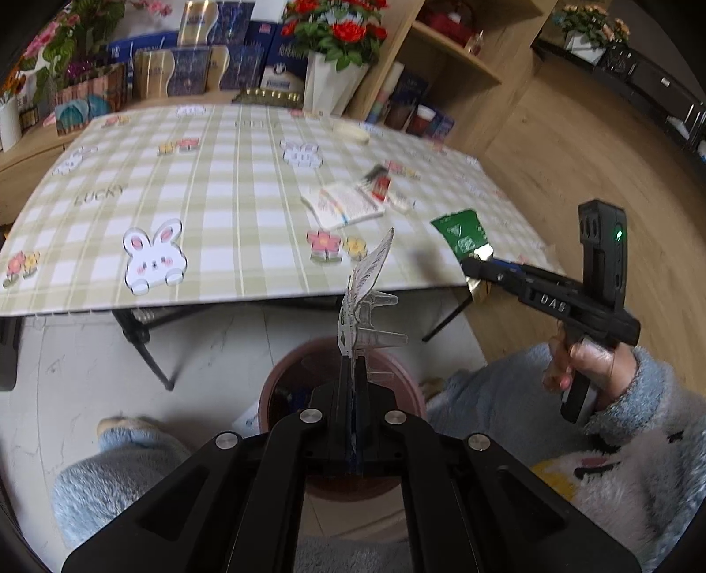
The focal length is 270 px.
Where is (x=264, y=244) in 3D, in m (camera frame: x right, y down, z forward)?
(-0.096, -0.054, 0.288)

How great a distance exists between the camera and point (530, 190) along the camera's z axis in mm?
743

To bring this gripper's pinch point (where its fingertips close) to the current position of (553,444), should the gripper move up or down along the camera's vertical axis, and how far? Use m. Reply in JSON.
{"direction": "down", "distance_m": 0.167}

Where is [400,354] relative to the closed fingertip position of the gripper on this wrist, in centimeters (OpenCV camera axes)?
(16.2, 16.5, 73.4)

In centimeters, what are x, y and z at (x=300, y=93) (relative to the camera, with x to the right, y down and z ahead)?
(-17.4, -69.1, 74.4)

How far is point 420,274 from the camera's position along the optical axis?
35.0cm

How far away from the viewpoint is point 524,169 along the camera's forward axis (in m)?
0.744

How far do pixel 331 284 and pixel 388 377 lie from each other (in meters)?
0.251

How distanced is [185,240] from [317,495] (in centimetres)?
34.7

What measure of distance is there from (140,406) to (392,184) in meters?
0.787

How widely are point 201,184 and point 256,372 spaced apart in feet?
1.696

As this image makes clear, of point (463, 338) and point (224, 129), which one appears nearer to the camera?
point (224, 129)

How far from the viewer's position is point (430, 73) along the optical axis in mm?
837

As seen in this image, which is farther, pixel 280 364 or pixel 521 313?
pixel 521 313

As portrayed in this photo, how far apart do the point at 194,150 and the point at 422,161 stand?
1.738 feet

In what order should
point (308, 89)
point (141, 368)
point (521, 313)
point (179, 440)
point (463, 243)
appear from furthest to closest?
point (521, 313), point (308, 89), point (141, 368), point (179, 440), point (463, 243)

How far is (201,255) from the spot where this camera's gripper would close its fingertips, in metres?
0.208

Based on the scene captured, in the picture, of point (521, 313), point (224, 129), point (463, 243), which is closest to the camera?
point (463, 243)

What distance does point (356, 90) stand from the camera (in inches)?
26.33

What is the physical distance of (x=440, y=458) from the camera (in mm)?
59

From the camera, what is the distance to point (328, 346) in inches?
16.71

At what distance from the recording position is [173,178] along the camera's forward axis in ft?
0.973

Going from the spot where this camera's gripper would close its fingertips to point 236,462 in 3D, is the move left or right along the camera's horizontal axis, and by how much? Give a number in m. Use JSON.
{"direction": "left", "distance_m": 0.031}

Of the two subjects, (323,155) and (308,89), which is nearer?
(323,155)

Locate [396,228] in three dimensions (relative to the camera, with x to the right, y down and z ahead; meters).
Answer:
(0.068, -0.096, 0.392)

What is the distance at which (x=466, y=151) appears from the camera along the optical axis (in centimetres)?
86.3

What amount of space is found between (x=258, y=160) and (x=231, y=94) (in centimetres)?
51.8
